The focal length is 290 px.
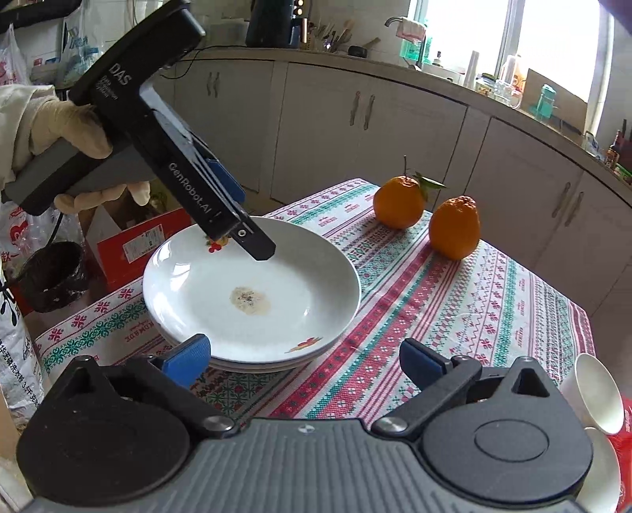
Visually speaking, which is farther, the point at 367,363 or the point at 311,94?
the point at 311,94

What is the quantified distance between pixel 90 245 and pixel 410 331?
3.186ft

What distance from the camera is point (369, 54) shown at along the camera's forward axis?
1215 millimetres

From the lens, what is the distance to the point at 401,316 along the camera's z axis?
0.964 feet

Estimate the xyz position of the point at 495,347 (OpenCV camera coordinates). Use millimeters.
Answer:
(218, 88, 278)

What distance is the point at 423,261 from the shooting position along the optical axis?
384 millimetres

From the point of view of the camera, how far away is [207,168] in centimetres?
17.6

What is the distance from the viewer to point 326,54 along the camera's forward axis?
2.980 feet

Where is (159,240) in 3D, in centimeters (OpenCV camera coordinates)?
(-41.8, -8.9, 76.9)

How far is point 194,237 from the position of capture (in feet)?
0.91

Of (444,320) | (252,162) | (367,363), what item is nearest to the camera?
(367,363)

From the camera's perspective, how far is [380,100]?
918 millimetres

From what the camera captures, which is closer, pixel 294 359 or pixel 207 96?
pixel 294 359

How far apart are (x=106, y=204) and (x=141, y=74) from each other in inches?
37.28

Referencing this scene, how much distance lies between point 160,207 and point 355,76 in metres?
0.94

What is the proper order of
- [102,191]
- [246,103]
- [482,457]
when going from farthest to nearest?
[246,103] → [102,191] → [482,457]

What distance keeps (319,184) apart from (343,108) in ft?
1.17

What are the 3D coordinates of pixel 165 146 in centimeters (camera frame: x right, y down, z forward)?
(-7.5, -6.6, 13.4)

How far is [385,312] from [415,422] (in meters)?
0.24

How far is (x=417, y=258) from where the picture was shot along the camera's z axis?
38.6 centimetres

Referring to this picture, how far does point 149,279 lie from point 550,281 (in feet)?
4.04

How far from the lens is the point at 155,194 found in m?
1.11

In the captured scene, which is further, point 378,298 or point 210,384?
point 378,298
